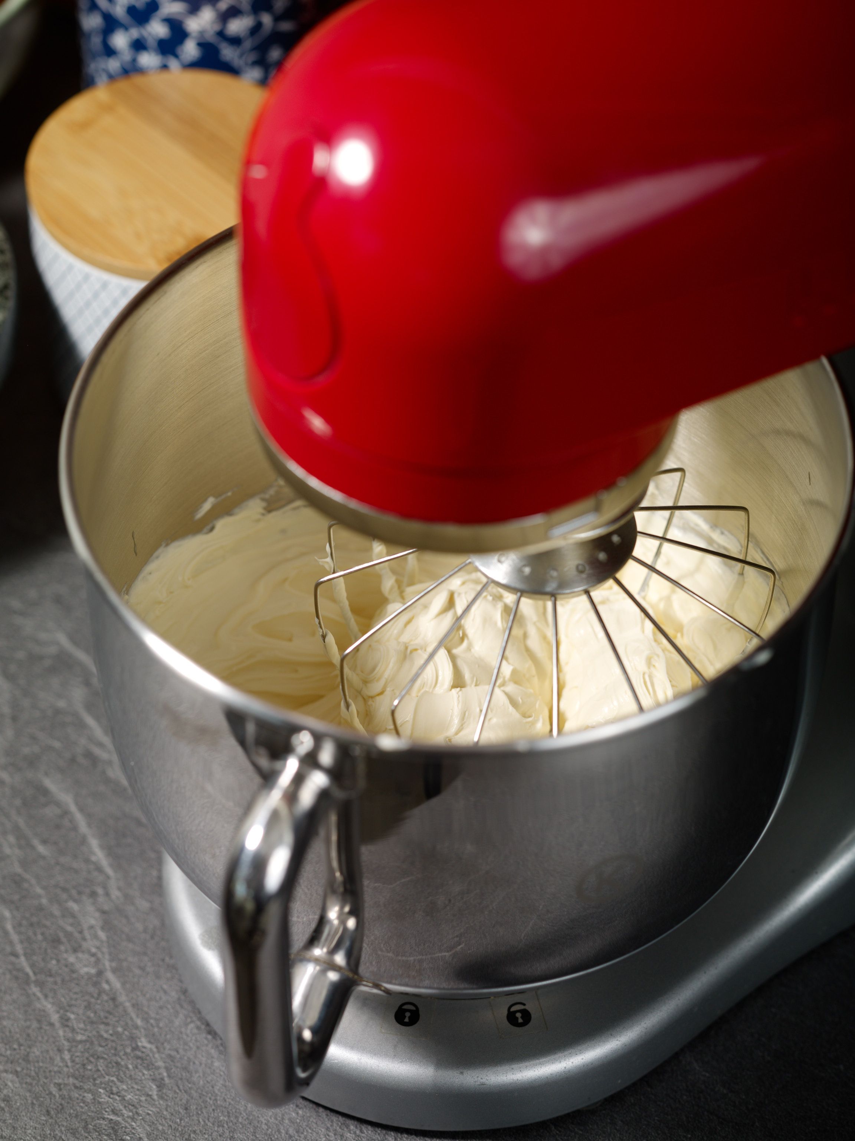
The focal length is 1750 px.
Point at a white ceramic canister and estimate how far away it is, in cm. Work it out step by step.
Location: (131, 189)
Endpoints: (58, 379), (209, 71)
Apparent size = √((209 − 58)² + (379 − 71)²) = 343 px
Real size ≈ 12.6 cm
Distance from the camera = focal length × real size ÷ apparent size = 1750 × 12.6 ÷ 343 = 64.3 cm
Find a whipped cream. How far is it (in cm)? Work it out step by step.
Location: (297, 667)
Endpoints: (137, 613), (766, 631)
Apparent size = √((766 − 137)² + (631 − 613)²) = 629 px
Real size ≈ 18.9 cm
Distance from the camera = focal length × real size ÷ apparent size = 1750 × 18.9 ÷ 629 = 52.6 cm
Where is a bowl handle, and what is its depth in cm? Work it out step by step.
Location: (260, 924)
Endpoints: (270, 1106), (311, 736)
Apparent size = √((311 − 270)² + (1106 − 736)²) = 372 px
Real size ≈ 8.0 cm
Distance from the camera = focal length × real size ÷ apparent size = 1750 × 8.0 ÷ 372 = 37.6 cm
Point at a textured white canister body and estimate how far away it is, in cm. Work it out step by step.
Location: (79, 289)
Endpoints: (29, 208), (105, 328)
Apparent size = √((105 − 29)² + (328 − 208)²) = 142 px
Real size ≈ 5.1 cm
Distance from the camera = focal length × real size ÷ apparent size = 1750 × 5.1 ÷ 142 = 62.9 cm
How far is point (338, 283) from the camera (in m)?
0.334
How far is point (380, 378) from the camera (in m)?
0.339
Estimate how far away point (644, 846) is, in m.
0.406
